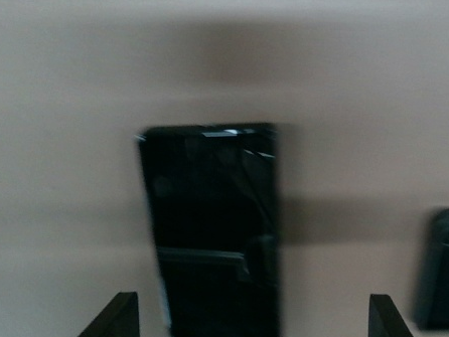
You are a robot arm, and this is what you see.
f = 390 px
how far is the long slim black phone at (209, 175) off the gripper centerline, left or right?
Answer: 25 mm to the left
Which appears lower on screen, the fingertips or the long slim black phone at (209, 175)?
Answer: The fingertips
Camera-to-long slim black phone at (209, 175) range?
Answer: 201 mm
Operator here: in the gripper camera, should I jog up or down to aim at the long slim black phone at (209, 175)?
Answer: Up
